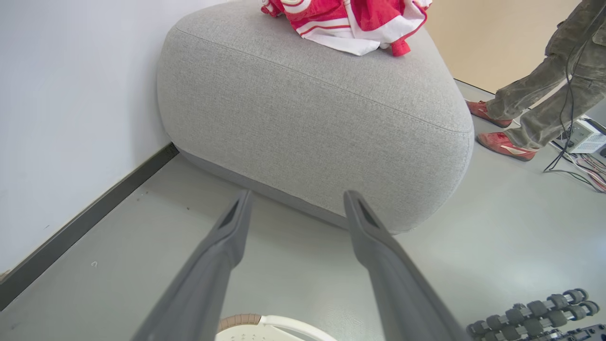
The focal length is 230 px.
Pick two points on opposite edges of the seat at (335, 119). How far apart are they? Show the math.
Physical size ≈ 51.2 cm
Edges: (156, 87), (473, 144)
Size in the image = √((473 - 156)² + (144 - 87)²) = 322 px
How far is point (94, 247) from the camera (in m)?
0.375
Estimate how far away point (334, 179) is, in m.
0.380
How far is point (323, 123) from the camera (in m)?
0.333
